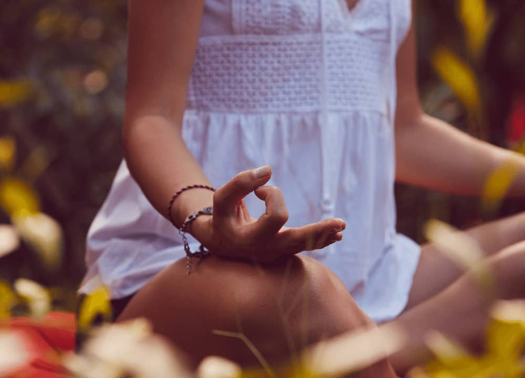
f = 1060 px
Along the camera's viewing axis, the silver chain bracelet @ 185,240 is 112.5 centimetres out.
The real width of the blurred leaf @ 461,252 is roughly 2.4 centimetres.
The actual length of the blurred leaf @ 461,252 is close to 7.1 centimetres.
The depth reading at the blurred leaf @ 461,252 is 79.0 centimetres.
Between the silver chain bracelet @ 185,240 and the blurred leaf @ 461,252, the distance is 40.6 centimetres.
